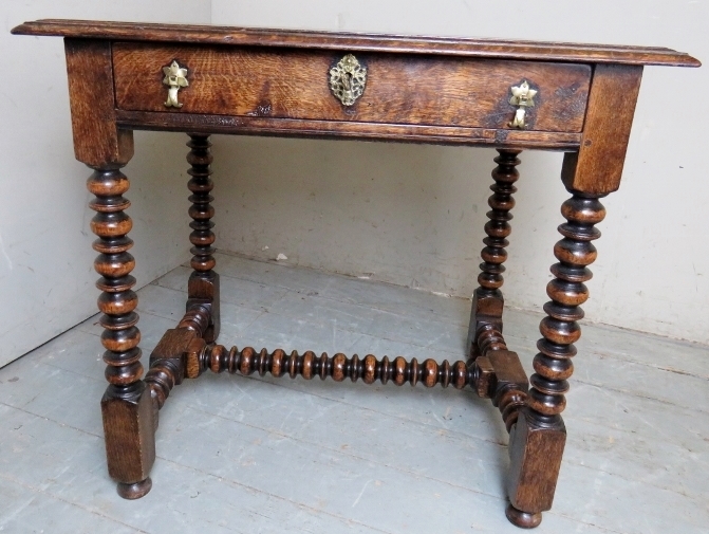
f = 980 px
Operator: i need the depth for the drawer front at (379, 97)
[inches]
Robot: 52.4 inches, roughly.
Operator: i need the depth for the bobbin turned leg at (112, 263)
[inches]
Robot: 55.3 inches, roughly.
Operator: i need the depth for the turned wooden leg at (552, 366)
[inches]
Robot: 56.1 inches, roughly.
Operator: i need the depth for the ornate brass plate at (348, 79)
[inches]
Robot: 51.8 inches, roughly.
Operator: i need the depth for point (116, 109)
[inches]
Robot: 53.2 inches, roughly.
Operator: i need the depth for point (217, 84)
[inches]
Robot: 52.6 inches, roughly.
